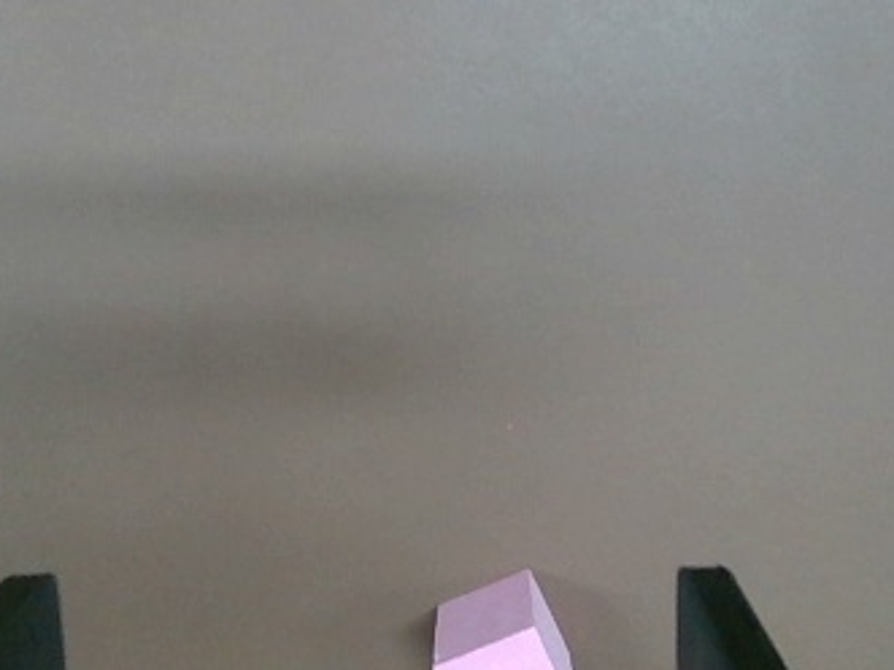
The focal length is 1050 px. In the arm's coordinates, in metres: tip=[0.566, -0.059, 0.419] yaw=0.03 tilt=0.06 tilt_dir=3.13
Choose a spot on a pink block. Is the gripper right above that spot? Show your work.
Pink block: pixel (503, 665)
Spot straight below the gripper: (456, 219)
Error right in the image ≈ 0.024 m
Error up in the image ≈ -0.229 m
Image right, in the arm's axes = (cos(yaw), sin(yaw)) = (cos(0.03), sin(0.03)) = (1.000, 0.030)
Image up, in the arm's axes = (-sin(yaw), cos(yaw)) = (-0.030, 1.000)
Move = error right · image right + error up · image up = 0.024 · (1.000, 0.030) + (-0.229) · (-0.030, 1.000) = (0.031, -0.228) m
Goal = tip + move = (0.566, -0.059) + (0.031, -0.228) = (0.597, -0.287) m
Distance to move = √(0.031² + (-0.228)²) = 0.230 m
Lined up (within 0.02 m)? 0.230 ≥ 0.02, so no
